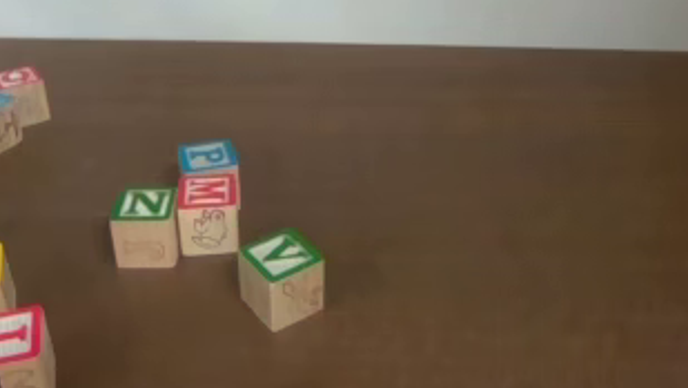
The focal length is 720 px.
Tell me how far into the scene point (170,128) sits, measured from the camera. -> About 495 millimeters.
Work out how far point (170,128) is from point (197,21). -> About 155 millimeters.
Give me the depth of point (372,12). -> About 610 millimeters.
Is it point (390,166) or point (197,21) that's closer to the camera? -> Point (390,166).
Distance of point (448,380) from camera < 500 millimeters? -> Yes.
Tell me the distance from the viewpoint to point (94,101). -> About 524 millimeters.
